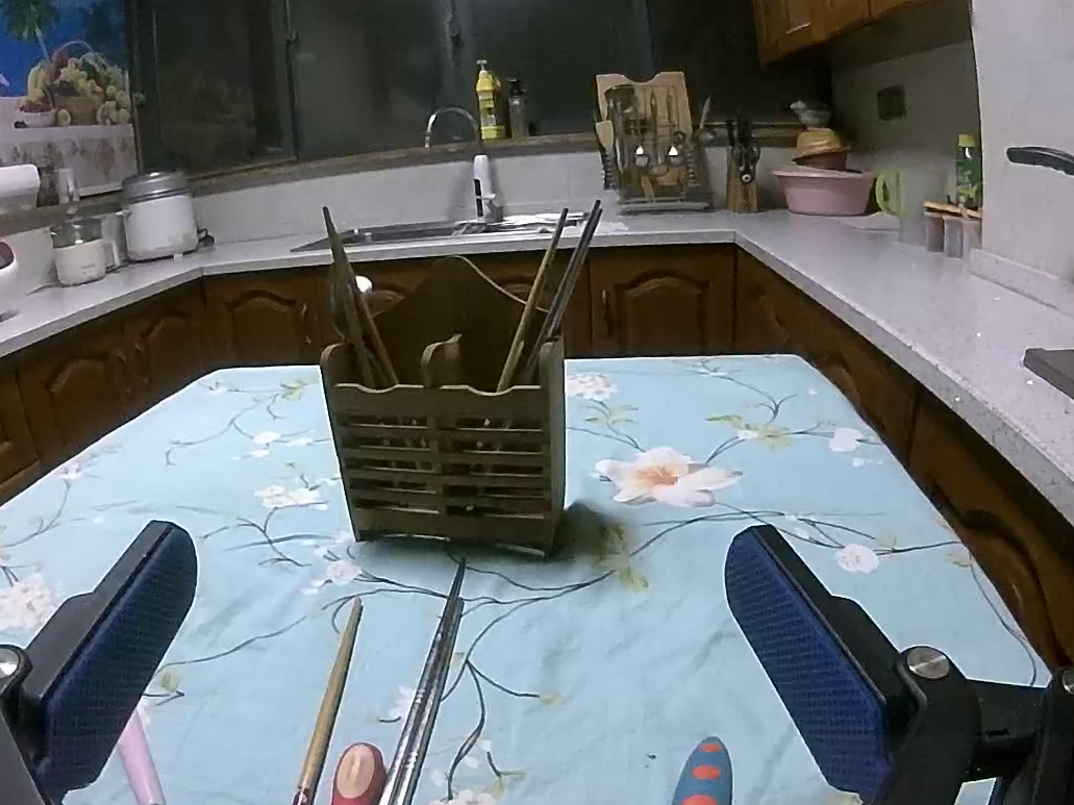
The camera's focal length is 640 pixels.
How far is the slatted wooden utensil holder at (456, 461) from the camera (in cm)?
39.5
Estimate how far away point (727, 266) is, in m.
1.317
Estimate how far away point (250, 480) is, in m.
0.497
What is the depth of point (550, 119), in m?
1.987
